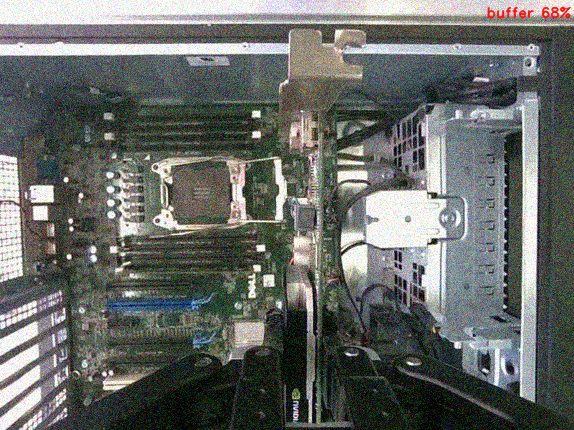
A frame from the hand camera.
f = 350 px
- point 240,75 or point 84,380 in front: point 240,75
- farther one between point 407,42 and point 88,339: point 88,339
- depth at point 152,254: 36.9cm
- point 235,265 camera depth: 37.3cm
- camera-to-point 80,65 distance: 24.8cm
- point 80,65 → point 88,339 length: 27.7cm
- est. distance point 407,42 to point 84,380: 43.7cm
